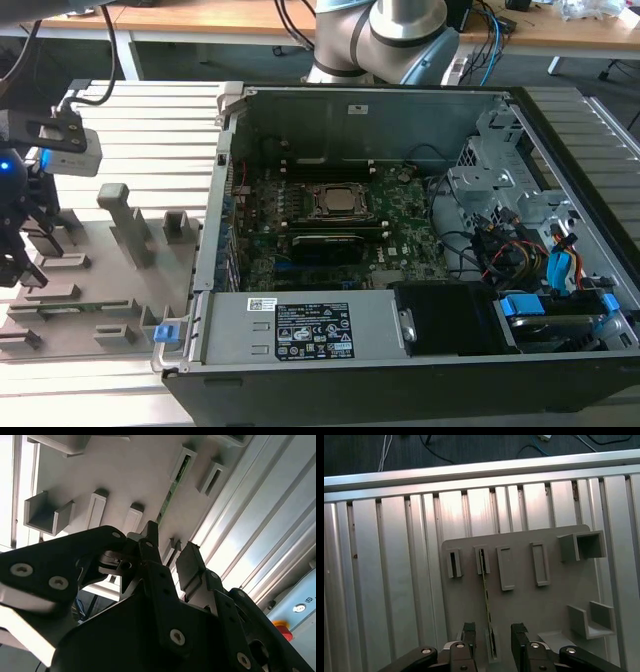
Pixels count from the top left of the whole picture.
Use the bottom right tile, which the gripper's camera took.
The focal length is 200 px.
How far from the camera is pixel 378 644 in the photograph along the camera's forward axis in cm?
26.3

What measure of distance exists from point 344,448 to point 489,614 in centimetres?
134.2

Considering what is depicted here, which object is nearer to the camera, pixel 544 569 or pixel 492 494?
pixel 544 569

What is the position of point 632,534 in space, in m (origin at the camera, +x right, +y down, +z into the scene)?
(0.220, -0.033, 0.282)

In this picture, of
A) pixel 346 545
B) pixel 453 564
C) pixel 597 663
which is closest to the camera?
pixel 597 663

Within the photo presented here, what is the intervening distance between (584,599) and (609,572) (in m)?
0.056

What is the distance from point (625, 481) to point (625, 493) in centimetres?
1.8

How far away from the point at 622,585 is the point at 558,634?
0.387ft

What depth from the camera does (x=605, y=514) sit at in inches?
11.15

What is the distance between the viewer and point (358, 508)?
269mm

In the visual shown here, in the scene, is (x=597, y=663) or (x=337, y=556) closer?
(x=597, y=663)

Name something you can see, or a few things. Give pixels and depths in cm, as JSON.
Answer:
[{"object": "grey slotted holder plate", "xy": [522, 608], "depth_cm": 26.4}, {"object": "ribbed aluminium tabletop", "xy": [383, 583], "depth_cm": 26.7}]

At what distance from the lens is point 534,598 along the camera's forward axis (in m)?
0.265

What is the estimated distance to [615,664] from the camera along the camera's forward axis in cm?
27.4

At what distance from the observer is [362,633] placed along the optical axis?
263 millimetres

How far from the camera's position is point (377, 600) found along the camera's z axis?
0.265 meters

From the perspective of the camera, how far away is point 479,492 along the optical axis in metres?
0.275

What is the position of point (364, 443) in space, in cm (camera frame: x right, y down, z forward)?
(-66.2, -63.9, 110.0)
